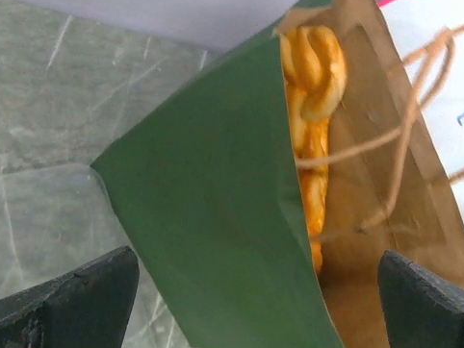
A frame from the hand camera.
(1) How far to go forward till I'm level with the braided loaf, in centimeters? A rough figure will do.
Solution: Roughly 17 cm.
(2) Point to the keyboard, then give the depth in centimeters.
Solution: Not found.
(3) Locate the bag and estimate the distance from the camera (centimeters).
Solution: column 221, row 232, 25 cm
